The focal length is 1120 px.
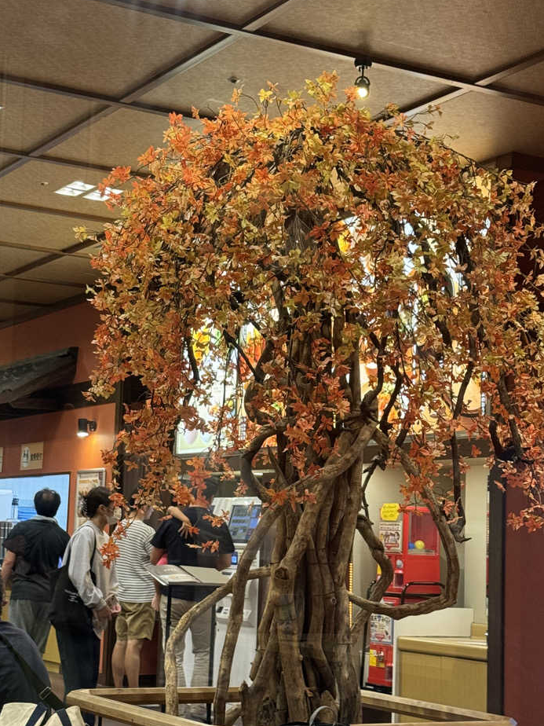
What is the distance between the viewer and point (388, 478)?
457 centimetres

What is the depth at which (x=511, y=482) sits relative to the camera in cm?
303

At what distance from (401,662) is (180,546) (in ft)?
5.61

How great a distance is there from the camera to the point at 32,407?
469 cm

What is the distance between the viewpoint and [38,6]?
4.15 m

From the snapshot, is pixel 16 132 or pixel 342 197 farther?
pixel 16 132

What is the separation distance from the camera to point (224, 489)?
11.9 feet

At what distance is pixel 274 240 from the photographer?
2760mm

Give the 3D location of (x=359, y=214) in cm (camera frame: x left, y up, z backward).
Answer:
(-21, 36, -276)

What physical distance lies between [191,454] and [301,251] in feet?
2.25

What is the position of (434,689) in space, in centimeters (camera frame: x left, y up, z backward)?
(-78, -157, -539)

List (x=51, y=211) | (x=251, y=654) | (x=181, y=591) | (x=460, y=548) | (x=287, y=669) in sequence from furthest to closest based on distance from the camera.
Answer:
(x=460, y=548) → (x=51, y=211) → (x=181, y=591) → (x=251, y=654) → (x=287, y=669)

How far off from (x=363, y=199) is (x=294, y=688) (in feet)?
3.92

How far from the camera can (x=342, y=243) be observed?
3079 mm

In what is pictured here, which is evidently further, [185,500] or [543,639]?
[543,639]

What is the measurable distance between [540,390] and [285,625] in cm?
92

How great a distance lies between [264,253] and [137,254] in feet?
1.09

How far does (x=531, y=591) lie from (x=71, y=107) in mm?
3153

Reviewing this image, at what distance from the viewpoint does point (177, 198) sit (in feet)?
9.24

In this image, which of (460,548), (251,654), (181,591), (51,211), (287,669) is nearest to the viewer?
(287,669)

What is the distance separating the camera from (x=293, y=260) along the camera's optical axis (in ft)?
8.83

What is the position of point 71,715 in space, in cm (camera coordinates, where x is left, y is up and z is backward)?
(50, -87, -278)

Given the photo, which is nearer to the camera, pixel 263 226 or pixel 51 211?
pixel 263 226
